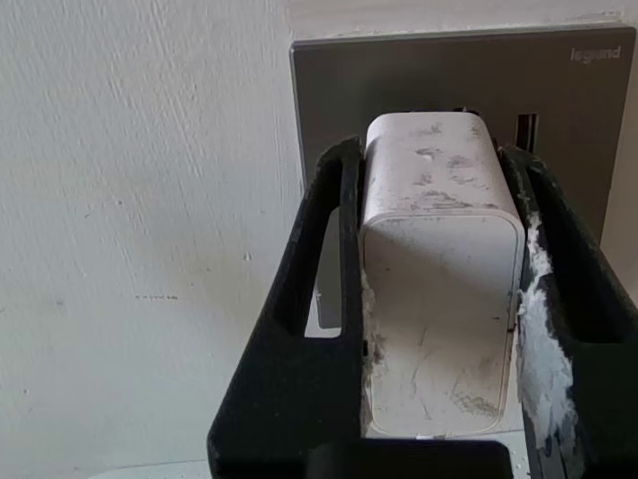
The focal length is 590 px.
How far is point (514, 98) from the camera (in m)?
0.149
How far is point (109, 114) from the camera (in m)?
0.151
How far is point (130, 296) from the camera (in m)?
0.177
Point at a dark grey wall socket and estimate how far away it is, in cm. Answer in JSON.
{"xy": [579, 91], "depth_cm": 15.0}
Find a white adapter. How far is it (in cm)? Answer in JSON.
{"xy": [440, 290], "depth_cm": 9.9}
